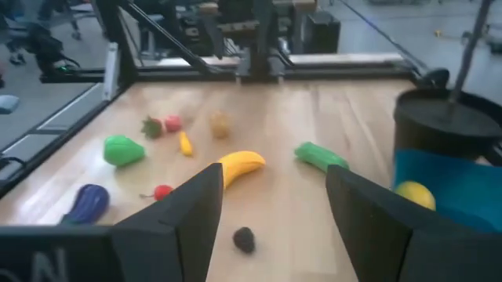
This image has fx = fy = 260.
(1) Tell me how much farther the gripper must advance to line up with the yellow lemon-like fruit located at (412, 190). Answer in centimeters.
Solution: About 15.1 cm
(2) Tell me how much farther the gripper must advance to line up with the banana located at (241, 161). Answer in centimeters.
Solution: About 23.6 cm
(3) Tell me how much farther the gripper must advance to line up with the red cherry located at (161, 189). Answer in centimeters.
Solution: About 19.9 cm
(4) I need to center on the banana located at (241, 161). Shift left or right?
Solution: Left
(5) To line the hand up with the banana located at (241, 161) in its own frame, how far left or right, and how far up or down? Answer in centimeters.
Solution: 2.4 cm left, 10.2 cm down
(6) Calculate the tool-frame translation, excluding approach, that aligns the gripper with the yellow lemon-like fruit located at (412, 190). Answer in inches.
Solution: 6.8 in right, 3.9 in down
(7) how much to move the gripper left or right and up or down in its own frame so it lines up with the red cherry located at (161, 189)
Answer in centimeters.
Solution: 13.0 cm left, 12.5 cm down
